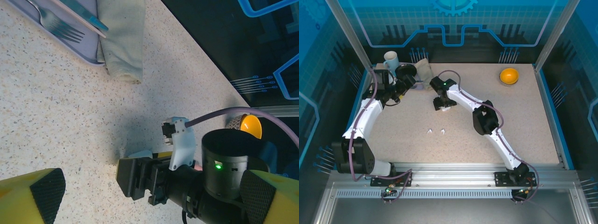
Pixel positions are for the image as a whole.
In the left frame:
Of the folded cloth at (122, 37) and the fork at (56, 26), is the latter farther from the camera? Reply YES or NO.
NO
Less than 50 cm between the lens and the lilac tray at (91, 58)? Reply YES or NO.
YES
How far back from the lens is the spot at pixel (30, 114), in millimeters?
236
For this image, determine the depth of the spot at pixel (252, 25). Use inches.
17.4
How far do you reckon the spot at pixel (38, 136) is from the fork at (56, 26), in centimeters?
15.5
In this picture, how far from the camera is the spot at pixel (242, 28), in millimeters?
460
